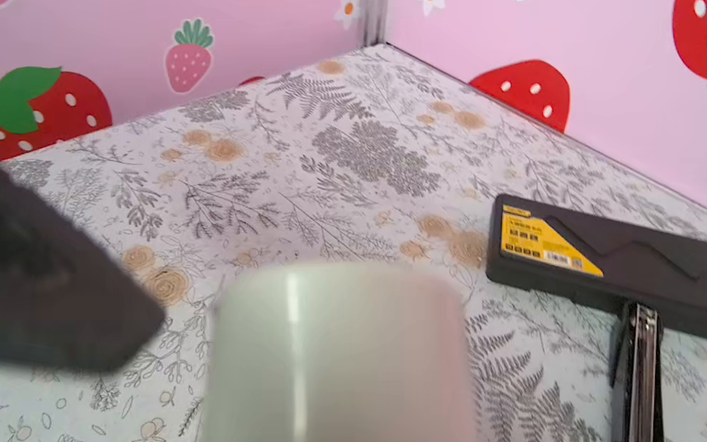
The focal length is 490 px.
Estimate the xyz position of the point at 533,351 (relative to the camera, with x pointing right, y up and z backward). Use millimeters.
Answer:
(133, -88, -376)

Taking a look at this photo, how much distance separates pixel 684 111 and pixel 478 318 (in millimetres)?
343

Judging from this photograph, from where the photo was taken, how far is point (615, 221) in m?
0.448

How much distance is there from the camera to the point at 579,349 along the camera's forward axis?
380mm

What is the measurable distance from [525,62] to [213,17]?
0.424 meters

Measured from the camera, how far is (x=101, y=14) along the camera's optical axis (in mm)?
532

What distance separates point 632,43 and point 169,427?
0.571 metres

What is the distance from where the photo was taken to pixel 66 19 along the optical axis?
511 millimetres

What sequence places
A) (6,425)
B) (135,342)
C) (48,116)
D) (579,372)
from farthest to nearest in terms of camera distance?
(48,116)
(579,372)
(6,425)
(135,342)

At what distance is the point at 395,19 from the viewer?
78.3 cm

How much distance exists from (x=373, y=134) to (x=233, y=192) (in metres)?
0.183

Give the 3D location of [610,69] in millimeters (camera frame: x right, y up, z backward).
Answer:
(304, 170, -564)

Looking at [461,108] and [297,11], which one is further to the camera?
[297,11]

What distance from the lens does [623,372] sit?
342 mm

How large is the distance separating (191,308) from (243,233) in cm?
8.4

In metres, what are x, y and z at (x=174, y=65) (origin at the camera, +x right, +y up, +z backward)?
(-0.238, 0.195, -0.623)

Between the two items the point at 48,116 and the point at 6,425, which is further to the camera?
the point at 48,116

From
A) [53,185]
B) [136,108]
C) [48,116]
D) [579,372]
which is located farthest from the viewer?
[136,108]

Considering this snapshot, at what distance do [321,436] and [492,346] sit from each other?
0.330 m

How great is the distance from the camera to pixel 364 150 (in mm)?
547

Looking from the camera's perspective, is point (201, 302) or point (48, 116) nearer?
point (201, 302)

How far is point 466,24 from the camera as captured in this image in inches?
26.97

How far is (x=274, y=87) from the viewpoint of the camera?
2.099 feet
